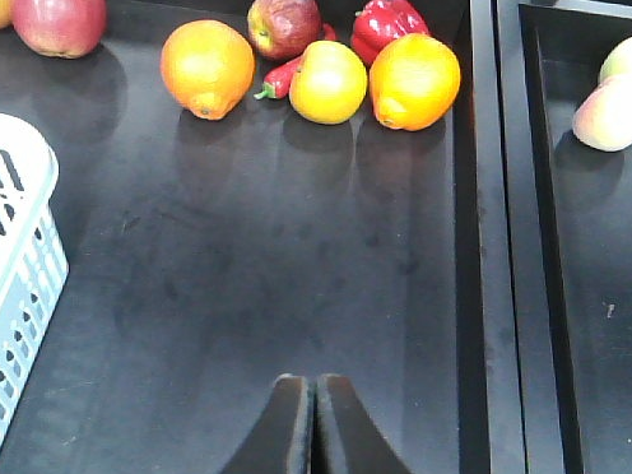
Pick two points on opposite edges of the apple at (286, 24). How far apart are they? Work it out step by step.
Physical span ≈ 8.0 cm
Edges: (247, 24), (321, 24)
Apparent span = 321 − 247 = 74 px
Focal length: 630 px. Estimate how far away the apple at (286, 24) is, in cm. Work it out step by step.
Depth = focal length × physical span / apparent span = 630 × 8.0 / 74 = 68.1 cm
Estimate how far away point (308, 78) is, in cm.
62.0
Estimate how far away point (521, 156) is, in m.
0.59
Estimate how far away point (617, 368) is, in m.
0.55
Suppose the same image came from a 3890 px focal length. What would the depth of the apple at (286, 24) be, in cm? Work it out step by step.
Depth = focal length × physical span / apparent span = 3890 × 8.0 / 74 = 420.5 cm
